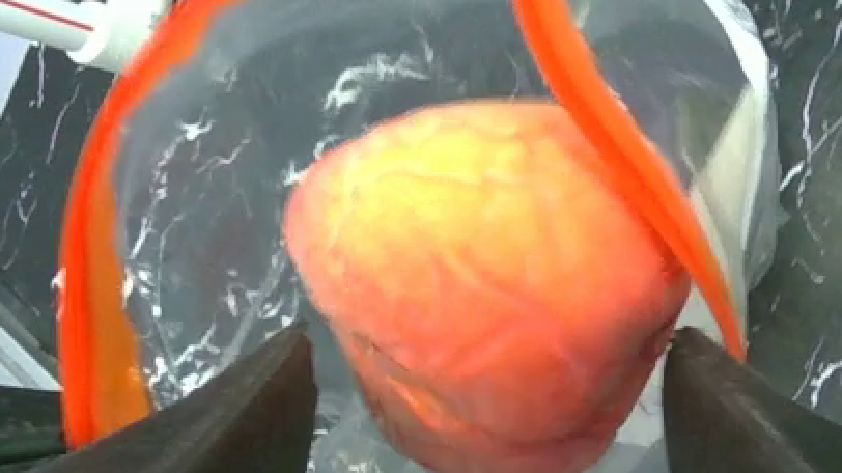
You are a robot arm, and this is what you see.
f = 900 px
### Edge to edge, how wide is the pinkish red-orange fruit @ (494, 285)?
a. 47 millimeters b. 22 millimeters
a

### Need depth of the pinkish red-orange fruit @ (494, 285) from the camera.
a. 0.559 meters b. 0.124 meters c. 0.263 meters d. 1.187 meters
b

